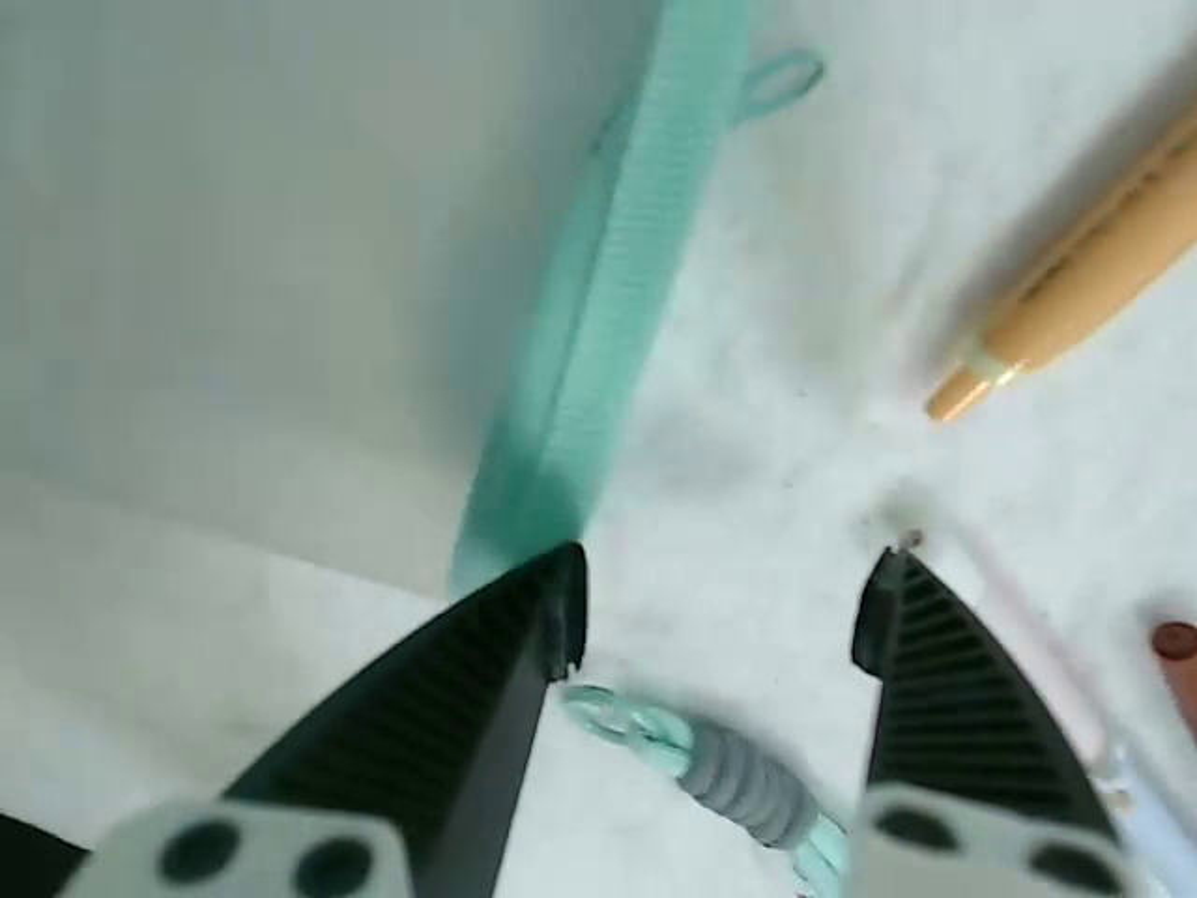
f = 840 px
1. How long does the grey bead measure from end to end?
Options: 1.3 inches | 0.6 inches | 0.4 inches | 0.9 inches
1.3 inches
2. need width of the grey bead
Options: 1.5 inches | 0.7 inches
0.7 inches
